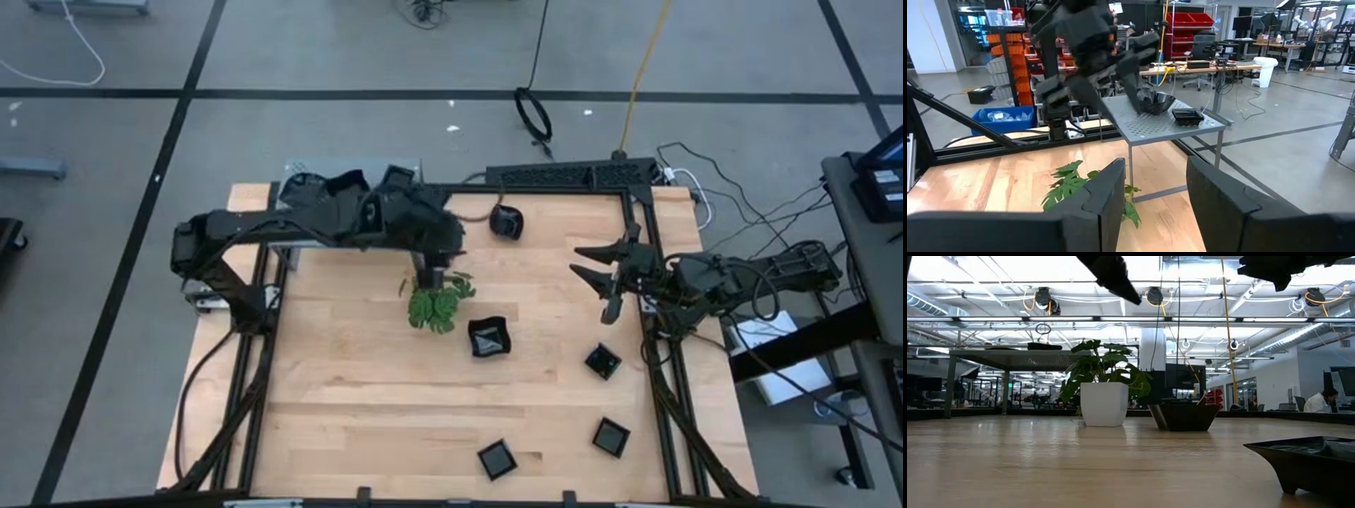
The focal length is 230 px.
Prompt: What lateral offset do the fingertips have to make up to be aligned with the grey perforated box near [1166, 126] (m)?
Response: 0.067m right.

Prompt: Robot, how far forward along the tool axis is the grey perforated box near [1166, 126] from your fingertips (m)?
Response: 0.384m.

